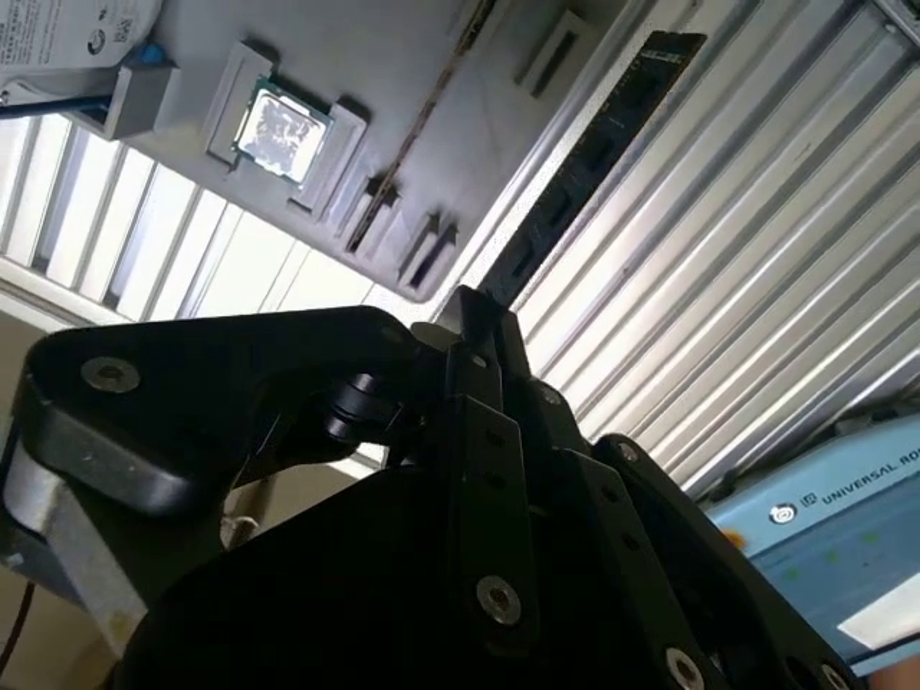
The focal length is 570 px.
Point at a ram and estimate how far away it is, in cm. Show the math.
Position in the image: (595, 151)
Edges: (490, 294), (681, 33)
Apparent span = √((681 − 490)² + (294 − 33)²) = 323 px
Actual span ≈ 7.6 cm
Depth = focal length × actual span ÷ apparent span = 570 × 7.6 ÷ 323 = 13.4 cm
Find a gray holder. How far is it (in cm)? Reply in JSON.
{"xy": [387, 72], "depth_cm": 25.7}
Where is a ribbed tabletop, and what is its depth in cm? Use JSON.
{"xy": [746, 259], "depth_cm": 30.8}
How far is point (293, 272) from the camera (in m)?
0.31
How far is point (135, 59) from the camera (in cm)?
23.9
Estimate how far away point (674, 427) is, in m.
0.36
